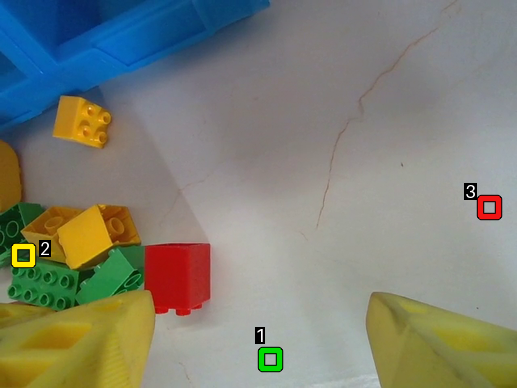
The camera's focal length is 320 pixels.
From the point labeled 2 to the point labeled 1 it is 217 mm.
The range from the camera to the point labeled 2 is 260 mm.
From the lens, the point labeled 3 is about 179 mm away.
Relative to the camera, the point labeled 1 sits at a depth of 203 mm.
